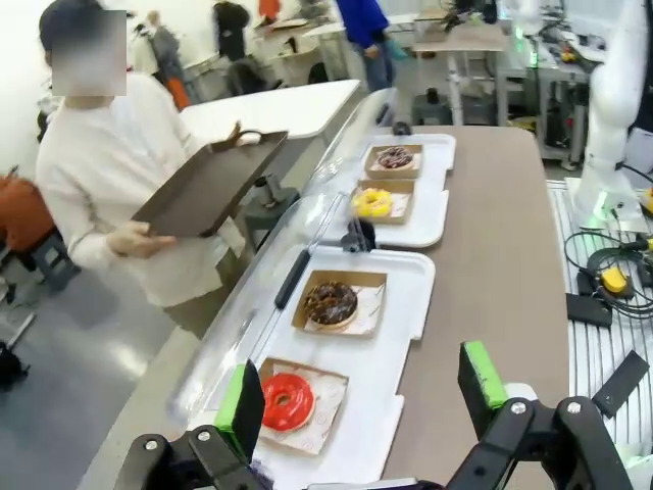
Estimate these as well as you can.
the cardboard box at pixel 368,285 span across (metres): 0.144
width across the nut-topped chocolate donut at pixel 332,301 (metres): 0.091
